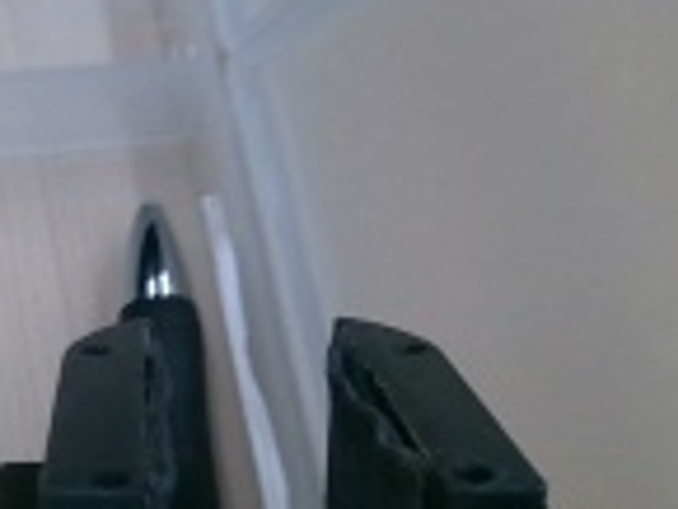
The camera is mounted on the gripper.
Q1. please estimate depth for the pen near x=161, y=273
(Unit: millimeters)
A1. Around 143 mm.

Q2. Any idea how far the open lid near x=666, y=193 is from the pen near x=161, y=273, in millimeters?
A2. Roughly 86 mm in a straight line.

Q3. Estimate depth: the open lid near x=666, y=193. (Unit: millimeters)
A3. The open lid near x=666, y=193 sits about 178 mm away.

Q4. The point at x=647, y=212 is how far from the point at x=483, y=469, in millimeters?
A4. Approximately 109 mm.

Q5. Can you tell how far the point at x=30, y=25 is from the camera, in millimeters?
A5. About 161 mm.

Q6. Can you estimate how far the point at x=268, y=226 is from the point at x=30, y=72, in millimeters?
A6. approx 45 mm

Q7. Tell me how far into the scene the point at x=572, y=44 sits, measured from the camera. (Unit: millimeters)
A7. I'd estimate 188 mm.

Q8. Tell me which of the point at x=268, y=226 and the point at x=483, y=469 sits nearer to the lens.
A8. The point at x=483, y=469, I think.

